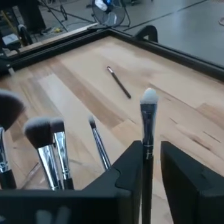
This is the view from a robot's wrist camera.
- Estimate the distance from the camera to the white-tipped brush at 147,124. No need to be exact.
- 0.10 m
